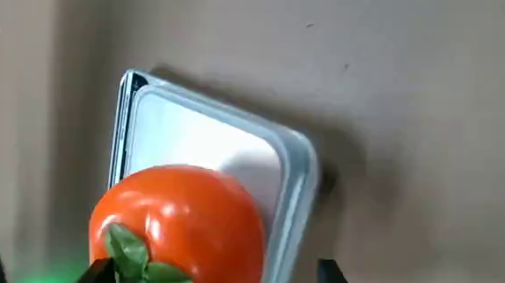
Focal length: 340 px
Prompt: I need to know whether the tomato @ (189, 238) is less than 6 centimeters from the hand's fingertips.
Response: yes

